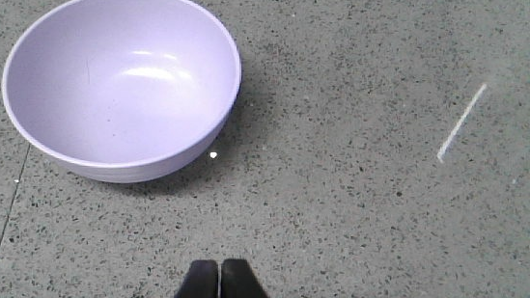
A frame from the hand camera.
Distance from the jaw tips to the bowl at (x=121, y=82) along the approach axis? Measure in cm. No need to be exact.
Roughly 22 cm ahead of the tips.
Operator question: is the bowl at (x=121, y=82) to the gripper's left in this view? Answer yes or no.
Yes
